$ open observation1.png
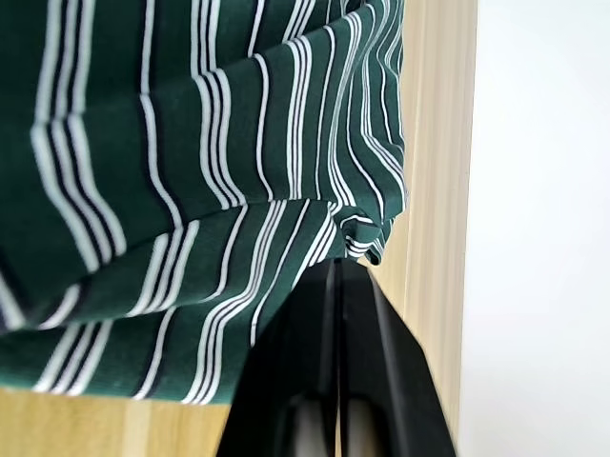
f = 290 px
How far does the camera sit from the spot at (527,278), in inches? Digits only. 22.4
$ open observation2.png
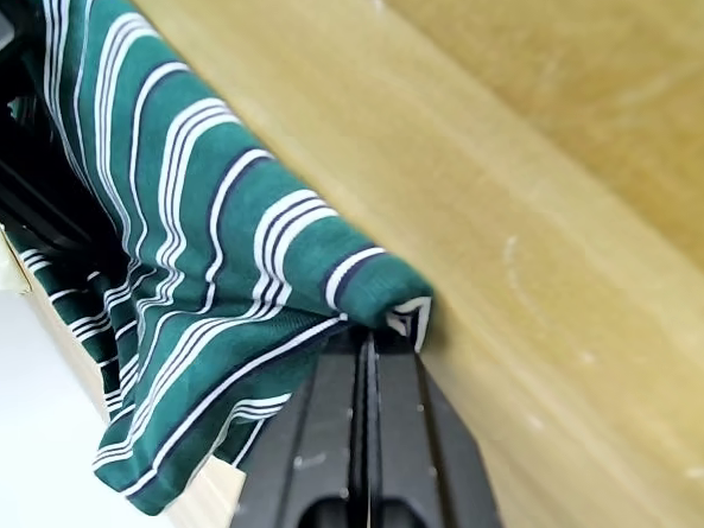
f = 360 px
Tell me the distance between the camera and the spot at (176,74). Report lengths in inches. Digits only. 4.5
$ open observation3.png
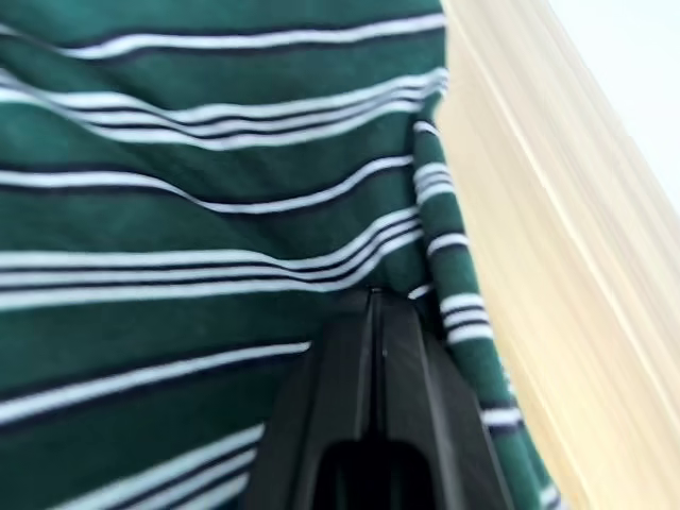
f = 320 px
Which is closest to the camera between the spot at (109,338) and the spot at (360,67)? spot at (109,338)
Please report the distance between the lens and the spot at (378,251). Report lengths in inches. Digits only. 3.9
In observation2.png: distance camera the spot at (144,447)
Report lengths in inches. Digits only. 4.6
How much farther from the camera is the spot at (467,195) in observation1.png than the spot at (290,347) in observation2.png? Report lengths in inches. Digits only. 20.9
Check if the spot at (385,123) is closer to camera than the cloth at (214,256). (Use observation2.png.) Yes.
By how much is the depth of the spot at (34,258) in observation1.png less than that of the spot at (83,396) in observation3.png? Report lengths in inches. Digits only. 0.9
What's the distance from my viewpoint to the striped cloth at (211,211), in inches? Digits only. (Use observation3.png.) 3.7
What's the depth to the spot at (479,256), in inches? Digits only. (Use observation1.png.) 24.2
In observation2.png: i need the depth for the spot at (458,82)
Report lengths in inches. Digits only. 3.0
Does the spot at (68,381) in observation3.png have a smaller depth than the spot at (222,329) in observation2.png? Yes.
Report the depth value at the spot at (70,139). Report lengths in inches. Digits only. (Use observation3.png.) 3.6
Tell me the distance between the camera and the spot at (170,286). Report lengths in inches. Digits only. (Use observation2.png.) 5.4
